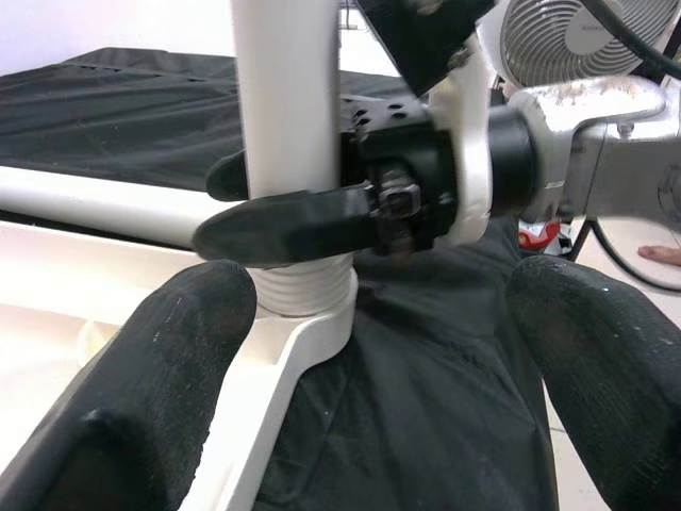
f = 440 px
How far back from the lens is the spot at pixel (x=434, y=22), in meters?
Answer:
0.13
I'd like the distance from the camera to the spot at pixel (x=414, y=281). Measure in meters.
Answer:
0.27
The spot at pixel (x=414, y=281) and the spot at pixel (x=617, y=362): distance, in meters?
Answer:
0.20
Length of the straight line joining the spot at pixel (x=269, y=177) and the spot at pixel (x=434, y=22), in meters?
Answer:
0.08
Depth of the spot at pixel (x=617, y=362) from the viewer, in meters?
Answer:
0.07
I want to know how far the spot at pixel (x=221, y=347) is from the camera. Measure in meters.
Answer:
0.08
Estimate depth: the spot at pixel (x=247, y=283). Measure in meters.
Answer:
0.10
